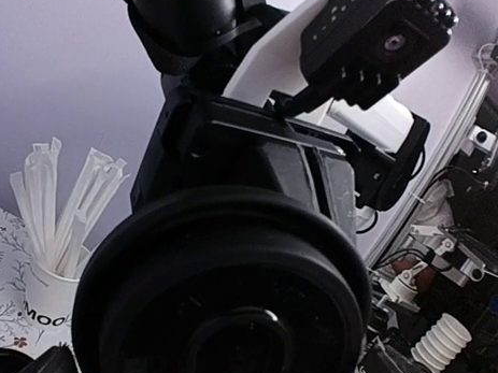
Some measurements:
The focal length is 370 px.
Q1. Which way must you shift to be aligned with the cup at (48, 292): left or right?
A1. Left.

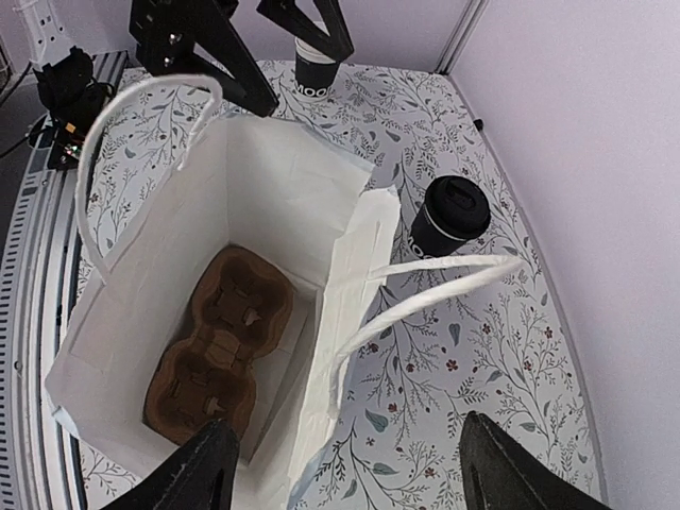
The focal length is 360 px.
Q2. Which way must you shift to be aligned with the brown cup carrier: left or right?
A2. Left.

